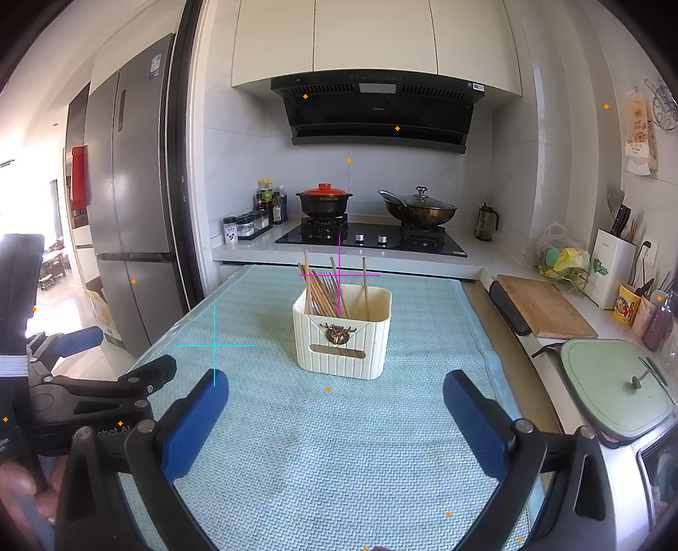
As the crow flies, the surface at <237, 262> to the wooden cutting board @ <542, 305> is 105.5 cm.
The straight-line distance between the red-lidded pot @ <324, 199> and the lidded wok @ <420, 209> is 39.3 cm.
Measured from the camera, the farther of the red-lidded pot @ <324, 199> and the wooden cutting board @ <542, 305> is the red-lidded pot.
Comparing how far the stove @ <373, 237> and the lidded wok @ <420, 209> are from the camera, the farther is the stove.
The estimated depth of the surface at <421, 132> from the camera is 102.7 cm.
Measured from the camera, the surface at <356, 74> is 75.1 cm away.
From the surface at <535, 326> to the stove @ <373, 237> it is 75.3 cm.
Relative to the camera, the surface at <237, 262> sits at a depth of 99.1 cm.
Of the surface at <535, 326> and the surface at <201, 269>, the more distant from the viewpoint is the surface at <201, 269>.
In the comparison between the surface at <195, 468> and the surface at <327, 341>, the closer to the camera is the surface at <195, 468>.
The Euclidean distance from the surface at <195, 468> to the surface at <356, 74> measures 124.0 cm.
